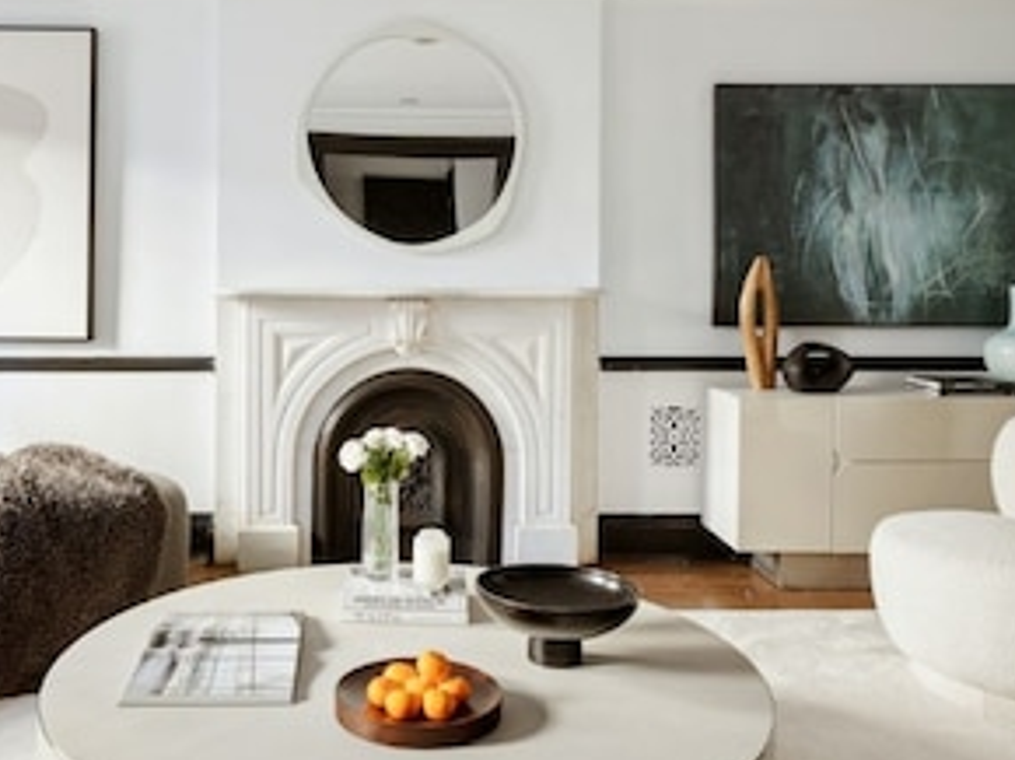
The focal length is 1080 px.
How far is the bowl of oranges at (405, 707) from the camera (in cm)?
189.6
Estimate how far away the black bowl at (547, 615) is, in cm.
224.6
